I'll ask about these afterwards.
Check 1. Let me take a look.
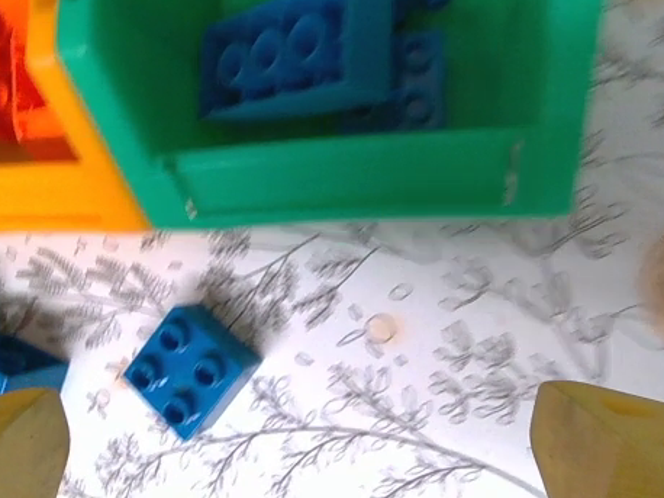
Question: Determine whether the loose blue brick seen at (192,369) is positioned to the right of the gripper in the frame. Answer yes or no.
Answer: no

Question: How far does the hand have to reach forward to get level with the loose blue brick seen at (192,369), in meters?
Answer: 0.068 m

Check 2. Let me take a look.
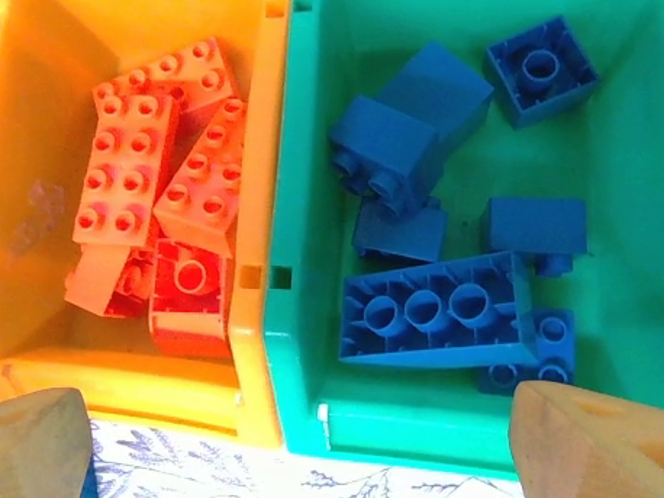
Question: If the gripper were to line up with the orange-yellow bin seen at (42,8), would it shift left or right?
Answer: left

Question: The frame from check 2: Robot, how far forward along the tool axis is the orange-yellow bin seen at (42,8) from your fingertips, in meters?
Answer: 0.173 m

